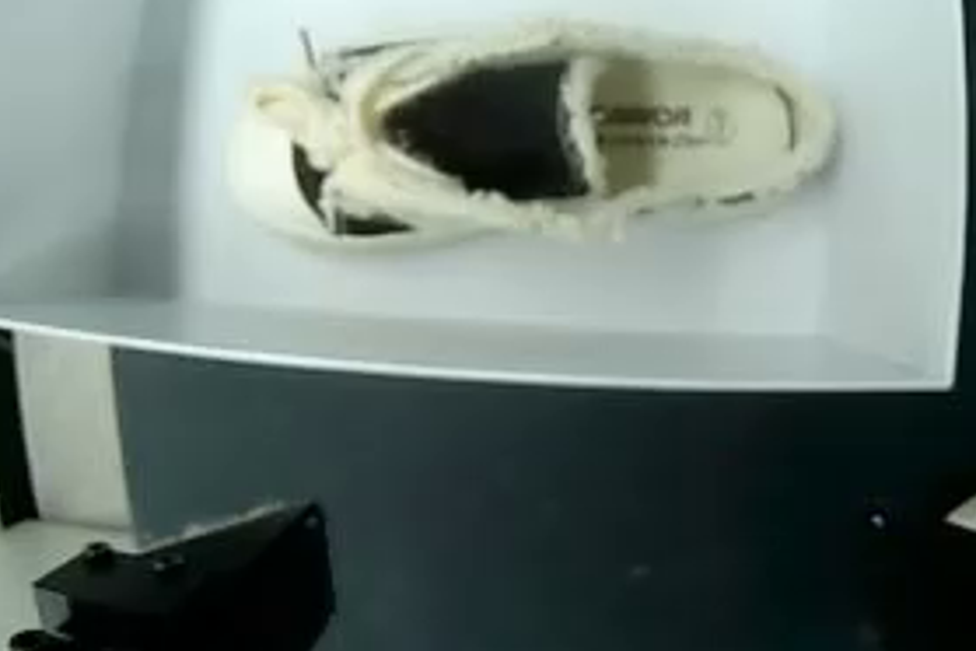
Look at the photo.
<question>If you measured straight from the cream fleece-lined shoe at (543,127) to the insole at (683,127) with a ruler, what would you get in centimeters?</question>
<answer>about 7.3 centimeters</answer>
<question>Which is more close to camera, the cream fleece-lined shoe at (543,127) or the insole at (683,127)?</question>
<answer>the cream fleece-lined shoe</answer>
<question>Exceeds 15 centimeters in width: the cream fleece-lined shoe at (543,127)?</question>
<answer>no</answer>
